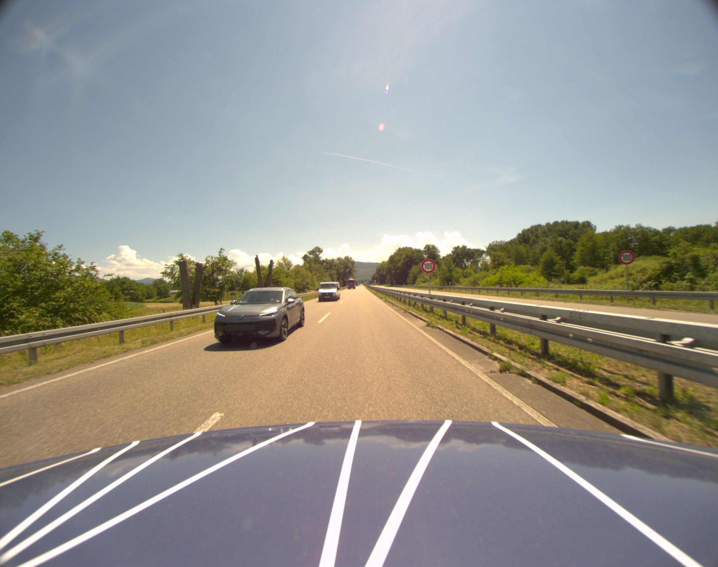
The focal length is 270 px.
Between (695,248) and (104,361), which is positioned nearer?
(104,361)

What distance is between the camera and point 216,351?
23.1 feet

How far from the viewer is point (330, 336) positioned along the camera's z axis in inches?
344

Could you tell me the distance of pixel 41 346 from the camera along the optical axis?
5588 millimetres

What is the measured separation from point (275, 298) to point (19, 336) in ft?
26.0

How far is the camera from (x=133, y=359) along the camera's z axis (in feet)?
21.7

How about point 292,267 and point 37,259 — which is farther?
point 292,267

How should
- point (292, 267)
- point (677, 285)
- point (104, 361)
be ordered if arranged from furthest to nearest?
point (292, 267) > point (677, 285) > point (104, 361)

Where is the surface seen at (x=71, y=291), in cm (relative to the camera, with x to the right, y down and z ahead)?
(-1144, 31, 1056)

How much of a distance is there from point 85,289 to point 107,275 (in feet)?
8.50

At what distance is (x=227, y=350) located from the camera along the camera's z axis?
7147mm

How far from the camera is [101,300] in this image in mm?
12803

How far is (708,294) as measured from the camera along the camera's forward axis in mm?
12363

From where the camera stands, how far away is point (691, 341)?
6.34 m

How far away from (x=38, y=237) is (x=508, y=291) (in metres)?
32.6

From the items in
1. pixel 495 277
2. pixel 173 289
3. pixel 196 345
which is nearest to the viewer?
pixel 196 345

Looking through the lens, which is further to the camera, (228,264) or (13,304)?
(228,264)

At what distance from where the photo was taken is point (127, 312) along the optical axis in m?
14.2

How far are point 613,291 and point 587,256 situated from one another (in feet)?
261

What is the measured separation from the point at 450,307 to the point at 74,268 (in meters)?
14.8

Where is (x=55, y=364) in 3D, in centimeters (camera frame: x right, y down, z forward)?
(-689, 184, 599)

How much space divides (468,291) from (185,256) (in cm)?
4039

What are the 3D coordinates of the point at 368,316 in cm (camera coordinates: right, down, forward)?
(50, 173, 1395)
